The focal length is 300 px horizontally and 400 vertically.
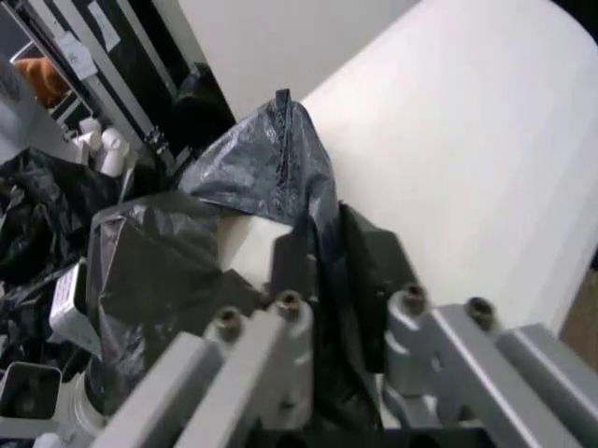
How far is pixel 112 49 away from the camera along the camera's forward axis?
39.52 inches

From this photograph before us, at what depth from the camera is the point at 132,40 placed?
40.95 inches

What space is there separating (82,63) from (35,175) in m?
0.295

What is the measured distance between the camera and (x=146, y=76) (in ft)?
3.611

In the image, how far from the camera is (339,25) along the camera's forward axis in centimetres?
51.8

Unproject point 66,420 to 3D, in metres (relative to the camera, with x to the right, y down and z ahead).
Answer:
(-0.215, 0.136, 0.283)

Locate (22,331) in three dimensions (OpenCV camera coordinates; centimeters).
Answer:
(-64.5, 18.4, 71.4)

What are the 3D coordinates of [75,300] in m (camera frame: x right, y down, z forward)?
(-0.164, 0.040, 0.224)

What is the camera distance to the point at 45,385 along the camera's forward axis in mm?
284

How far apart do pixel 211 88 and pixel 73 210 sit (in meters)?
0.490

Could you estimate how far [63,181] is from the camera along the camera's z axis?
90.5 cm

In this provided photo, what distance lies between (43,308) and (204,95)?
593mm

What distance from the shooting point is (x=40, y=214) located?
0.882 m

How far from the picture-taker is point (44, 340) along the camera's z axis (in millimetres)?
718

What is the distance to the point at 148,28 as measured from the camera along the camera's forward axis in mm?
1071

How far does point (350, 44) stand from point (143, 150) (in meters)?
0.922
